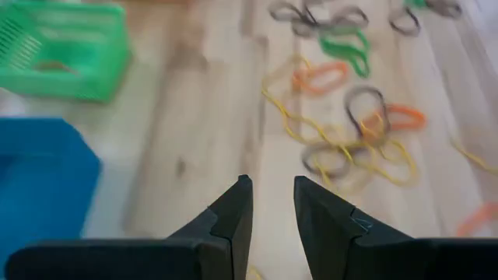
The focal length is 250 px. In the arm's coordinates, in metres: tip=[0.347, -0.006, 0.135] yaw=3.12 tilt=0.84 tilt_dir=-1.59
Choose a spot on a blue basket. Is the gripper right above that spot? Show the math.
Blue basket: at (49, 162)
Going straight down, the gripper lands at: (262, 235)
Offset right in the picture ≈ -0.228 m
Offset up in the picture ≈ 0.073 m
Picture right, in the arm's axes = (cos(yaw), sin(yaw)) = (cos(3.12), sin(3.12)) = (-1.000, 0.022)
Picture up, in the arm's axes = (-sin(yaw), cos(yaw)) = (-0.022, -1.000)
Move = offset right × picture right + offset up × picture up = -0.228 × (-1.000, 0.022) + 0.073 × (-0.022, -1.000) = (0.226, -0.078) m
Target = tip + move = (0.347, -0.006) + (0.226, -0.078) = (0.573, -0.084) m
Length of the move = √(0.226² + (-0.078)²) = 0.239 m
Lined up (within 0.02 m)? 0.239 ≥ 0.02, so no
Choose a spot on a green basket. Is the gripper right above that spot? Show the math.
Green basket: at (64, 40)
Going straight down, the gripper lands at: (262, 235)
Offset right in the picture ≈ -0.264 m
Offset up in the picture ≈ 0.247 m
Picture right, in the arm's axes = (cos(yaw), sin(yaw)) = (cos(3.12), sin(3.12)) = (-1.000, 0.022)
Picture up, in the arm's axes = (-sin(yaw), cos(yaw)) = (-0.022, -1.000)
Move = offset right × picture right + offset up × picture up = -0.264 × (-1.000, 0.022) + 0.247 × (-0.022, -1.000) = (0.259, -0.253) m
Target = tip + move = (0.347, -0.006) + (0.259, -0.253) = (0.606, -0.259) m
Length of the move = √(0.259² + (-0.253)²) = 0.362 m
Lined up (within 0.02 m)? 0.362 ≥ 0.02, so no
